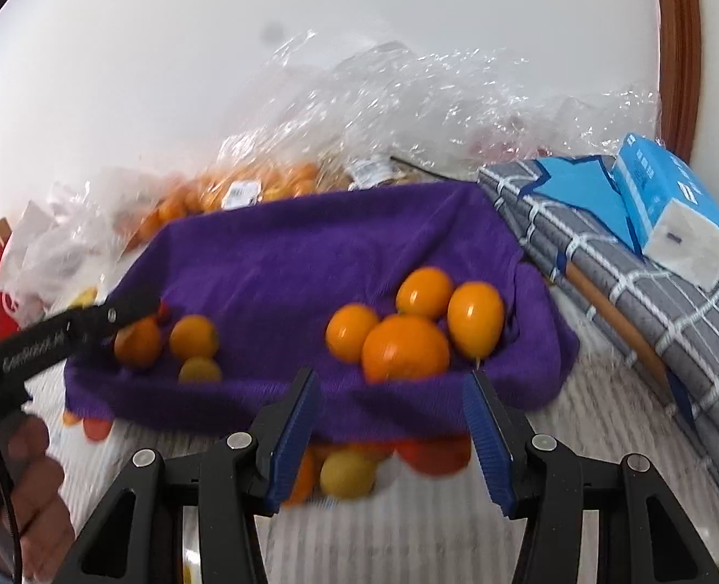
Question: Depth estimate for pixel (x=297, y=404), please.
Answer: 9.2 cm

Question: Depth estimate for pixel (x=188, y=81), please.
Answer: 36.7 cm

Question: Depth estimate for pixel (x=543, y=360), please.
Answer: 13.5 cm

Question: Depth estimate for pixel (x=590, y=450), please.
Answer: 12.6 cm

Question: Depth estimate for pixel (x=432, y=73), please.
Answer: 33.9 cm

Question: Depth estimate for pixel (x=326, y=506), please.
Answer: 13.6 cm

